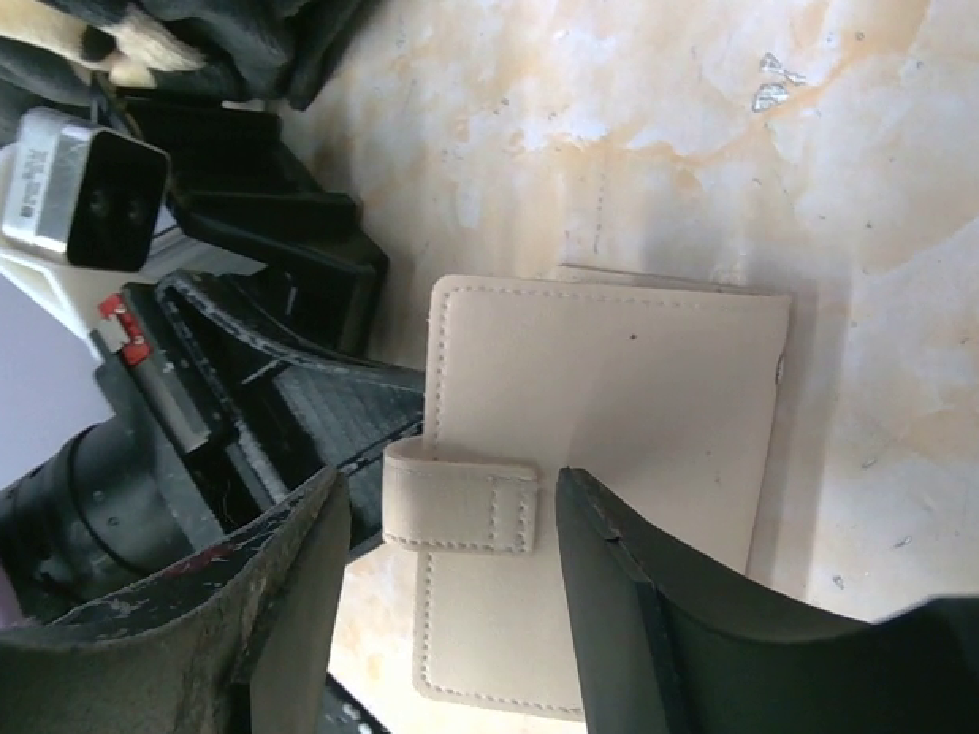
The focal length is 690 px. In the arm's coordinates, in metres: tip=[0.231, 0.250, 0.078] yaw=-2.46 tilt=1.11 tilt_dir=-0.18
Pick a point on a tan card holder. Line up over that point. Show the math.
Tan card holder: pixel (610, 397)
Where the gripper would land: (494, 472)
Gap right in the image: about 0.017 m
Gap up in the image: about 0.017 m
Image right, in the arm's axes = (cos(yaw), sin(yaw)) = (cos(-2.46), sin(-2.46)) = (-0.777, -0.630)
Image up, in the arm's axes = (-sin(yaw), cos(yaw)) = (0.630, -0.777)
Move = gap right * image right + gap up * image up = 0.017 * (-0.777, -0.630) + 0.017 * (0.630, -0.777) = (-0.002, -0.024) m
Target = tip + move = (0.231, 0.250) + (-0.002, -0.024) = (0.229, 0.226) m
Length of the move = sqrt((-0.002)^2 + (-0.024)^2) = 0.024 m
Lined up already (within 0.02 m)? 0.024 >= 0.02, so no
